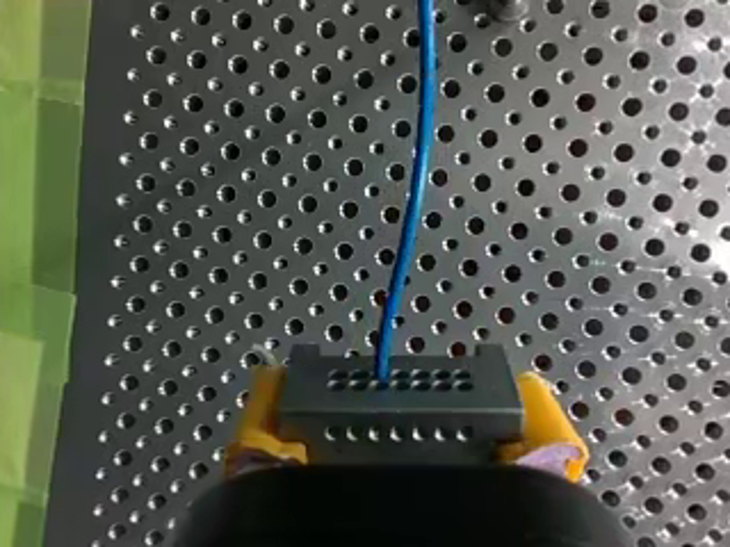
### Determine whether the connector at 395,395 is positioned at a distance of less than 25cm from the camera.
yes

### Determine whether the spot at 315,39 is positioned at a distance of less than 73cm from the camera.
yes

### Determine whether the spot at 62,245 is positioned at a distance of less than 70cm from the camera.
yes

